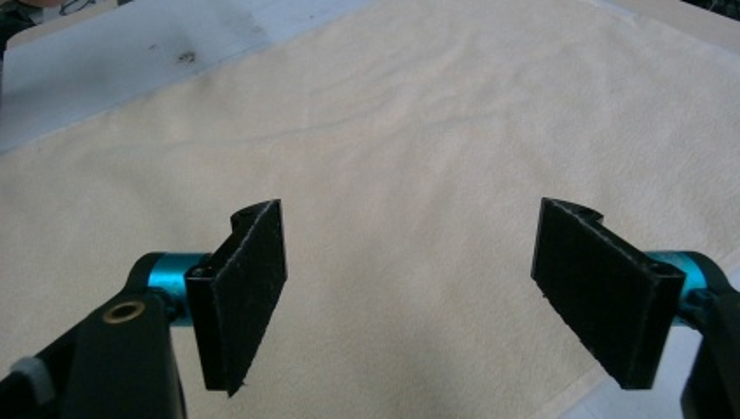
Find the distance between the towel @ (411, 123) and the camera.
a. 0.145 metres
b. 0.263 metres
b. 0.263 metres
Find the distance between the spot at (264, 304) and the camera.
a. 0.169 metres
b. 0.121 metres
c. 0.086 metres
c. 0.086 metres
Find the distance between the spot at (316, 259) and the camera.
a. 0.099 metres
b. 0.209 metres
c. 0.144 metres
b. 0.209 metres
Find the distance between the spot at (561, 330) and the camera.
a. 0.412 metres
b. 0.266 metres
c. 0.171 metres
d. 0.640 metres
c. 0.171 metres
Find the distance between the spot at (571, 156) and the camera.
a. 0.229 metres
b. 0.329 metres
a. 0.229 metres
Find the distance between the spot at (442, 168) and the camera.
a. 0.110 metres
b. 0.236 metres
b. 0.236 metres
